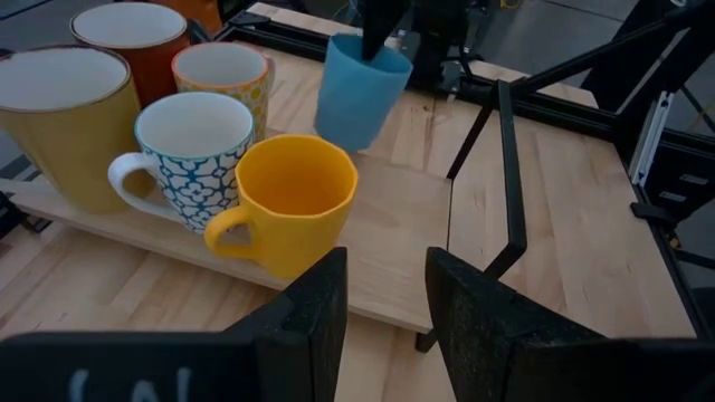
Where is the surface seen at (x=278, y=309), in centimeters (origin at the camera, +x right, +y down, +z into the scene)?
(-1.5, 2.0, 6.8)

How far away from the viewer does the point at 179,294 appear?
337 millimetres

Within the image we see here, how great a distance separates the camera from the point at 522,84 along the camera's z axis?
63.1 cm

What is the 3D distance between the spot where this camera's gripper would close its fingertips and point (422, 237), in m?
0.273

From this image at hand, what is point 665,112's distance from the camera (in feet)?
1.919

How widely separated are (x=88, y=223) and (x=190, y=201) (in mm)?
122

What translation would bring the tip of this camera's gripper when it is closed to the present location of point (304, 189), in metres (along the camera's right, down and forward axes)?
(-0.057, -0.033, 0.199)

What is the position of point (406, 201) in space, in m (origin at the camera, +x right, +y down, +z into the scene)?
(0.051, -0.004, 0.406)

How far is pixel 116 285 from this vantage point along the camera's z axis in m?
0.333

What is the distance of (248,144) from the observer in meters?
0.275

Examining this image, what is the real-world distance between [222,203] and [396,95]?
0.197 m

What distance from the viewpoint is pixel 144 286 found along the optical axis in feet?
1.105

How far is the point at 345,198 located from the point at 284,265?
74 millimetres

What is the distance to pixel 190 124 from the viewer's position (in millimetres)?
275

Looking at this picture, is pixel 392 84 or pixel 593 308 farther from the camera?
pixel 593 308

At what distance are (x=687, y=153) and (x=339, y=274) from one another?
0.820 m

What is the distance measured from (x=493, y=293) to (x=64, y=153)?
12.57 inches

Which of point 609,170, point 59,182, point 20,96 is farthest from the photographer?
point 609,170

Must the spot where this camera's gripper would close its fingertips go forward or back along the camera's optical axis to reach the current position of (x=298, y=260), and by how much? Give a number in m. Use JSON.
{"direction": "forward", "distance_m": 0.173}

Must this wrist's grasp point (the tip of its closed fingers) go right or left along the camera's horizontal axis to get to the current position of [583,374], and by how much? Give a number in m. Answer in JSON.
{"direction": "right", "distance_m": 0.017}

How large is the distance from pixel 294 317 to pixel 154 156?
0.762 ft

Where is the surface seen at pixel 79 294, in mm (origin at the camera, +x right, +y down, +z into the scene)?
(-253, 80, 323)

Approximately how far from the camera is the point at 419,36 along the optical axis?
24.37 inches

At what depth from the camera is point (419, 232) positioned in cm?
38.0

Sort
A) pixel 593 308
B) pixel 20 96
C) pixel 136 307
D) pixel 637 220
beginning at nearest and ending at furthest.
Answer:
1. pixel 20 96
2. pixel 136 307
3. pixel 593 308
4. pixel 637 220

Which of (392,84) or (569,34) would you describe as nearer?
(392,84)

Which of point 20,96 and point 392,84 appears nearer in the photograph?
point 20,96
